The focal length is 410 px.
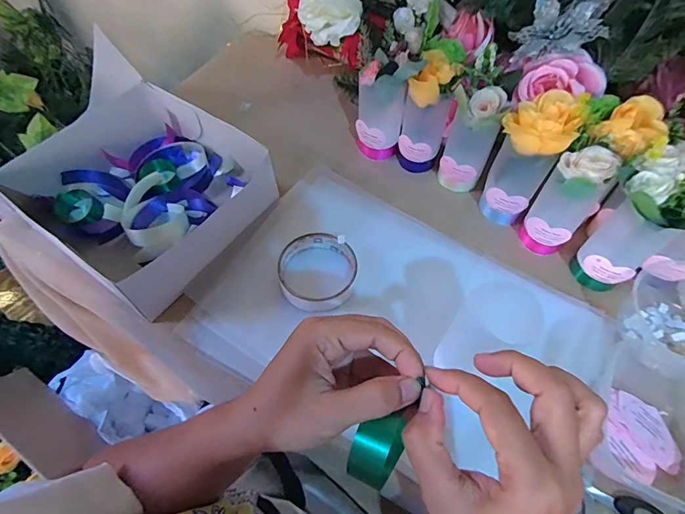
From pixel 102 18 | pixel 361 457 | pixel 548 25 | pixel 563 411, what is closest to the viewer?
pixel 563 411

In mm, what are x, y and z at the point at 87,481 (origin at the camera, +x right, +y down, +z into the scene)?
(-181, 160, 291)

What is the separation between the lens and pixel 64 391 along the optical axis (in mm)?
785

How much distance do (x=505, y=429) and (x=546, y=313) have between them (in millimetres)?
261

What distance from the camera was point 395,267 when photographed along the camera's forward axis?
454 millimetres

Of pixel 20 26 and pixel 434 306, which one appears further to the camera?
pixel 20 26

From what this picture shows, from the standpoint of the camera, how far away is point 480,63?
41.3cm

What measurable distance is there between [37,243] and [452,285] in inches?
17.91

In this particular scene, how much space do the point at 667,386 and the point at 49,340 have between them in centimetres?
101.3

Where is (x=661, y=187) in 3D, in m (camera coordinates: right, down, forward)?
(0.262, -0.057, 0.336)

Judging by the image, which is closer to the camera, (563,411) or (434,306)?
(563,411)

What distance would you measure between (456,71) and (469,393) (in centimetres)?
34.7

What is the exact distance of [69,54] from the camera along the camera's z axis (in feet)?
3.54

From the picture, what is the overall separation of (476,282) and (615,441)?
182 mm

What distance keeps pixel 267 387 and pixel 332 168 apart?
0.34 m

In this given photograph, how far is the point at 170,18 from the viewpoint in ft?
2.86

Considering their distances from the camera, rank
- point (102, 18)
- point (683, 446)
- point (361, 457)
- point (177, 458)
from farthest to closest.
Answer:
point (102, 18) > point (683, 446) > point (177, 458) > point (361, 457)

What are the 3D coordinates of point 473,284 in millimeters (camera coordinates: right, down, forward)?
(141, 30, 440)

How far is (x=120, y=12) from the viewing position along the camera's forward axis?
89.4cm

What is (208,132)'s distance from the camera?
0.49 metres

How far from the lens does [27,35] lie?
1.14 m

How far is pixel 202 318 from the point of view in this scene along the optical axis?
40.8 centimetres
